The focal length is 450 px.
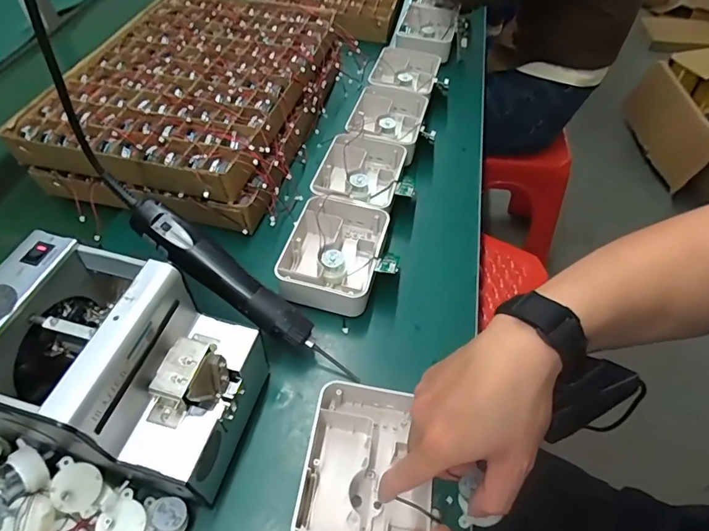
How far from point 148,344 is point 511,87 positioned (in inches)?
36.42

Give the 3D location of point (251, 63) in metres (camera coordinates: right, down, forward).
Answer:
(-0.139, -0.274, 0.617)

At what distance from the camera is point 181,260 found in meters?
0.423

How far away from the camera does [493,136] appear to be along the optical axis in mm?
1031

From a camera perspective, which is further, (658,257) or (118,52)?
(118,52)

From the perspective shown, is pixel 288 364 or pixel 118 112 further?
pixel 118 112

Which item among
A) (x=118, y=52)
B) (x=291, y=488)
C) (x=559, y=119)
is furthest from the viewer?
(x=559, y=119)

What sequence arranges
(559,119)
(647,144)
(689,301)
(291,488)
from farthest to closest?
(647,144)
(559,119)
(291,488)
(689,301)

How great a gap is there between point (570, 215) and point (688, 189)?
0.370m

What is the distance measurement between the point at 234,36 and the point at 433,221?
0.404 meters

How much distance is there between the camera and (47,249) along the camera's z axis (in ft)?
1.101

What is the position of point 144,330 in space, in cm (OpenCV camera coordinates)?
(-14.5, 4.5, 31.4)

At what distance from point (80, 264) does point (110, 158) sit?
7.18 inches

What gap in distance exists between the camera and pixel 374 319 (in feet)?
1.575

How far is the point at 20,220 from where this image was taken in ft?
1.819

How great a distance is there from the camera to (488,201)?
145.8cm

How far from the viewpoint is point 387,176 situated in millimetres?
597

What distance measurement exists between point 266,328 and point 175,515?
0.536ft

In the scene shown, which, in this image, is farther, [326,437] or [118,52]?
[118,52]

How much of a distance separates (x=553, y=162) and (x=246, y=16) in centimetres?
72.2

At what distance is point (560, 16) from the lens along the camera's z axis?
2.769 ft

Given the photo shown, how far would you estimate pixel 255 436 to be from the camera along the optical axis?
404 mm

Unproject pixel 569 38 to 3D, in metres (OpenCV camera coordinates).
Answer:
(0.425, -0.448, 0.897)
